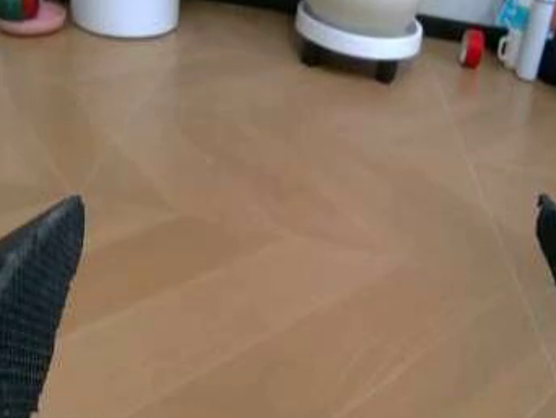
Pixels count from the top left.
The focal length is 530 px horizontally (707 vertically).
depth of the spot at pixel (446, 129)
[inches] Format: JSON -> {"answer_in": 55.9}
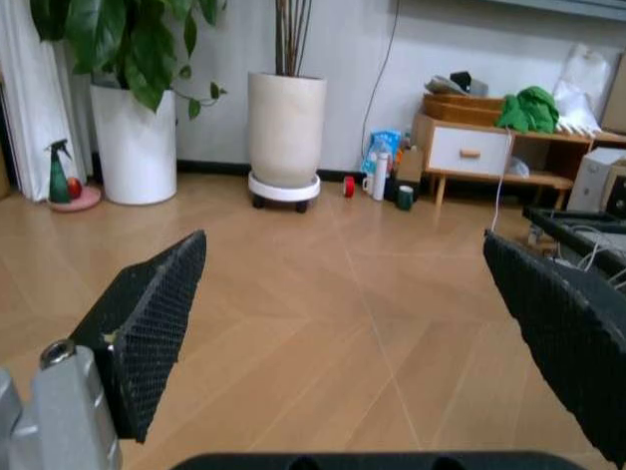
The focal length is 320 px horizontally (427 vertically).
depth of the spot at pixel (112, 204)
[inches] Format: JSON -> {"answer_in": 62.5}
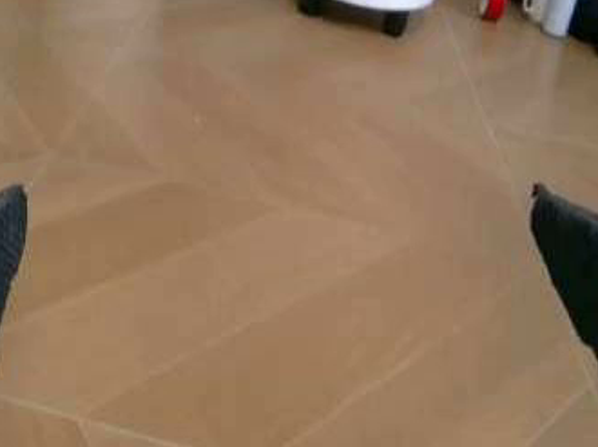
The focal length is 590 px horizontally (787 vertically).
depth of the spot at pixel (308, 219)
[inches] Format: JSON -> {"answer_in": 37.7}
